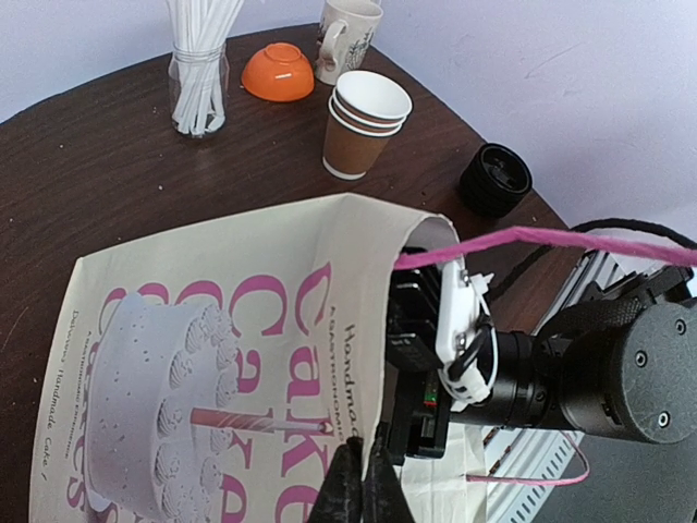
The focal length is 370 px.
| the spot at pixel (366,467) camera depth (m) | 0.077 |
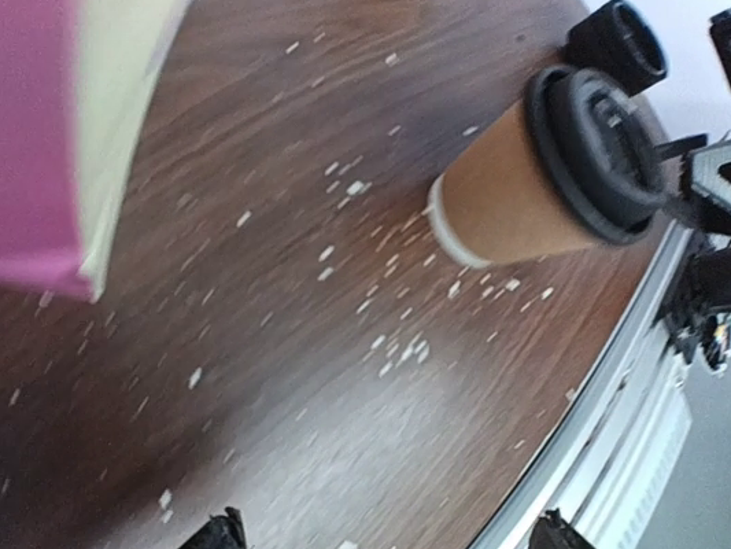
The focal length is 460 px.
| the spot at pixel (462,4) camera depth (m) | 0.328 |
